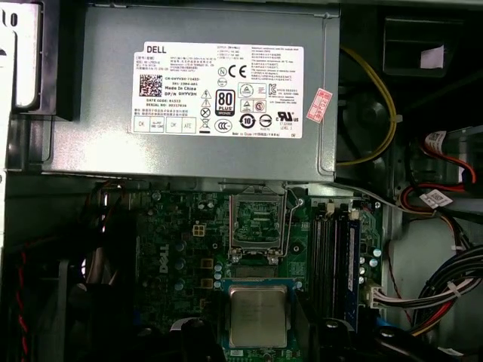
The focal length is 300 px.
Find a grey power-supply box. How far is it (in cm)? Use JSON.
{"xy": [201, 90], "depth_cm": 13.5}
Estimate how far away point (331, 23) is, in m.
0.136
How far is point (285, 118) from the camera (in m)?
0.136
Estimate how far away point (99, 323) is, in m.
0.171
